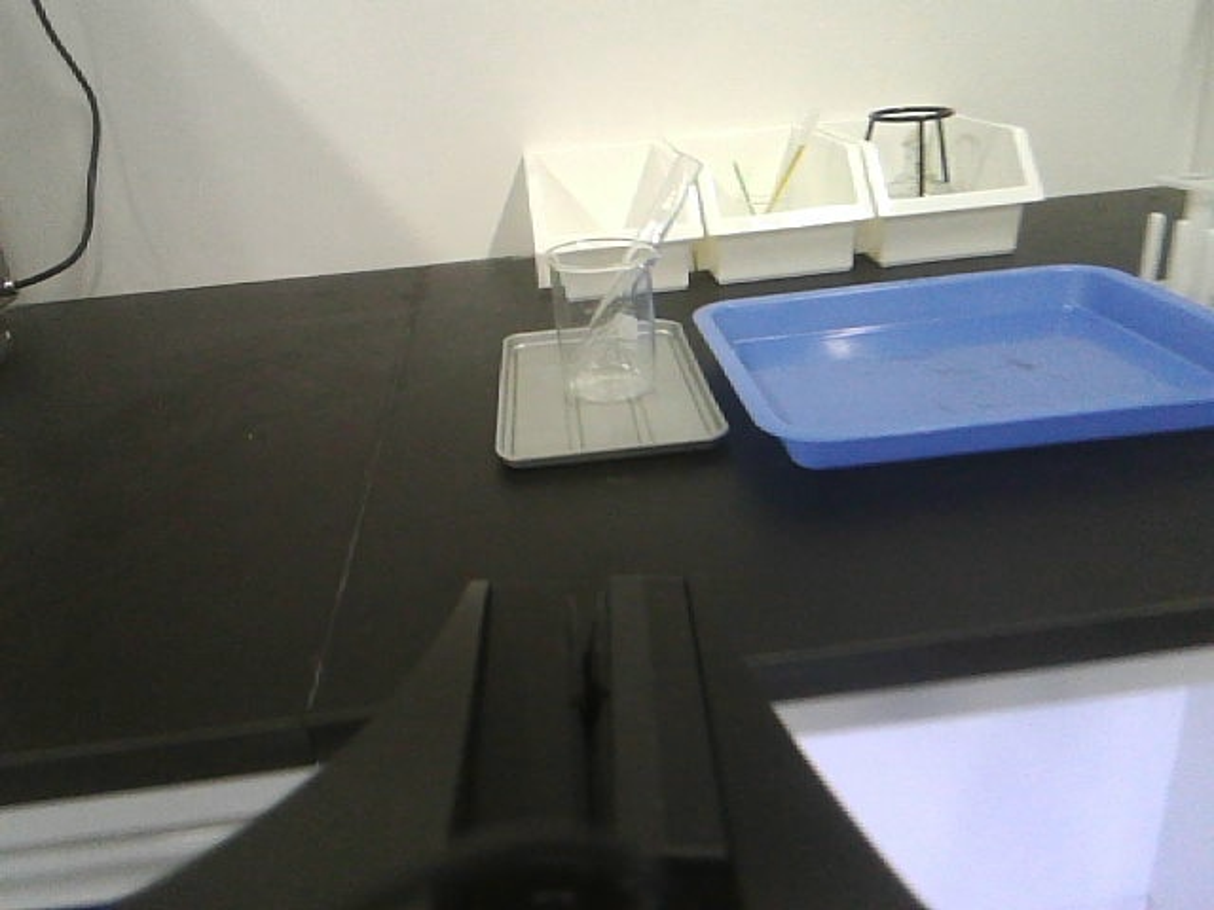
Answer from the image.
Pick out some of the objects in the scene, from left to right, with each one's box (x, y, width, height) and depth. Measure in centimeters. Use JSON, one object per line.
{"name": "gray tray", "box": [495, 320, 233, 146], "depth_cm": 61.7}
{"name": "white plastic bin", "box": [524, 140, 180, 150], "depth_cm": 104.8}
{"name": "clear plastic beaker", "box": [546, 239, 112, 163], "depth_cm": 61.2}
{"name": "white plastic bin", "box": [671, 125, 202, 159], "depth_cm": 102.8}
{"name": "blue tray", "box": [694, 265, 520, 203], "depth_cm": 65.5}
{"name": "white plastic bin", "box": [821, 116, 222, 149], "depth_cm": 92.5}
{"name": "black wire stand", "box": [865, 106, 89, 91], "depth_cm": 89.5}

